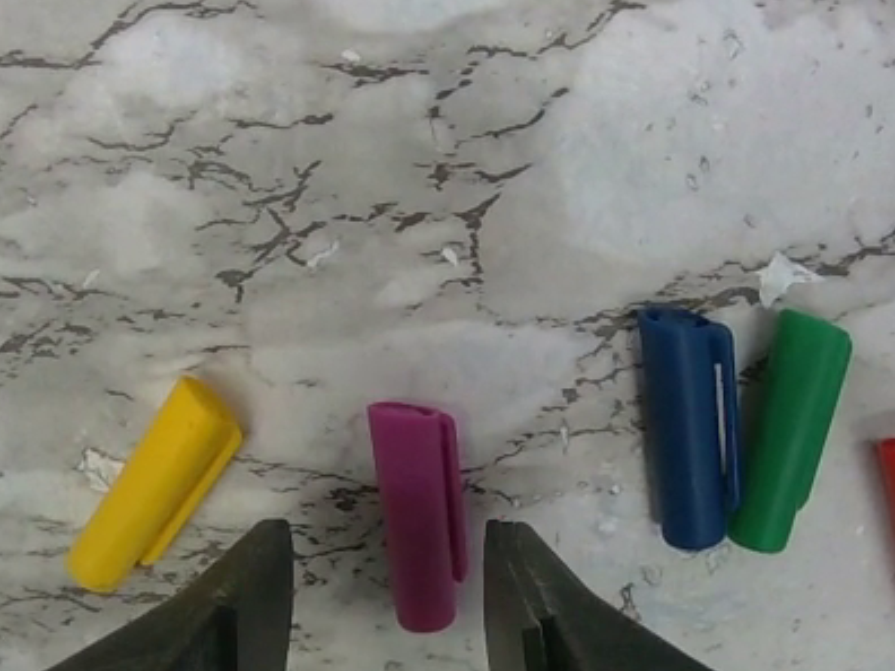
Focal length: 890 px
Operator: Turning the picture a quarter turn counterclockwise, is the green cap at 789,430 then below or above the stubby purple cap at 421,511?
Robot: above
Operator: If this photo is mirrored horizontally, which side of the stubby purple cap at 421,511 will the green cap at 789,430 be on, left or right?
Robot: left
